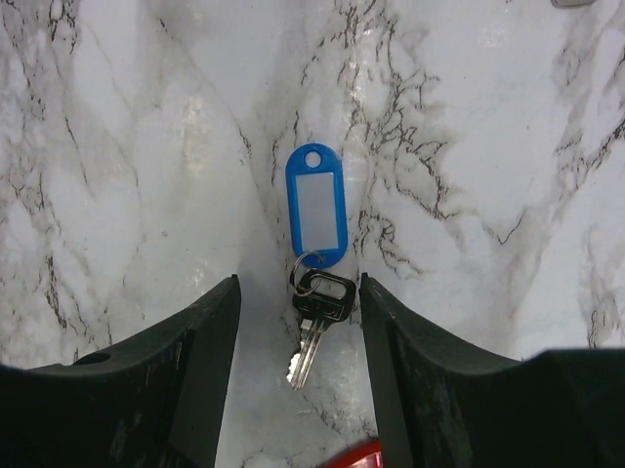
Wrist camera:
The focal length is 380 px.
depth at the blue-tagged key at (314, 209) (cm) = 15.2
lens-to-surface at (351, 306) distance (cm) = 15.7
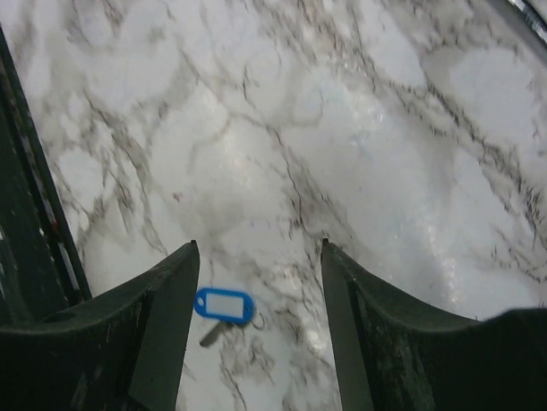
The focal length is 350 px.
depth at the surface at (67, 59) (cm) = 30.1
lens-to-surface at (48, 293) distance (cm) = 30.9
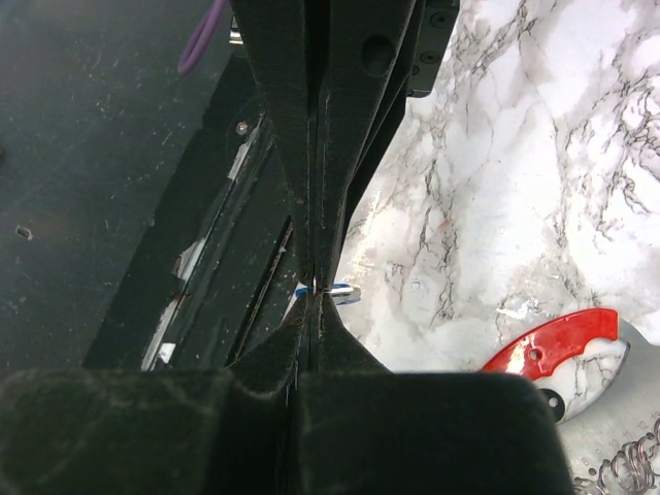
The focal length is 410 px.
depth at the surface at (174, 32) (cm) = 42.4
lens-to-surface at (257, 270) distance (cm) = 33.4
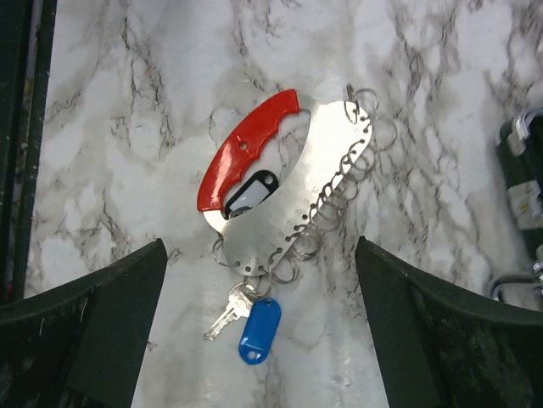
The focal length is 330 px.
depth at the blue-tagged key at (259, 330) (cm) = 23.8
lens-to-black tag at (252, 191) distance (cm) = 25.1
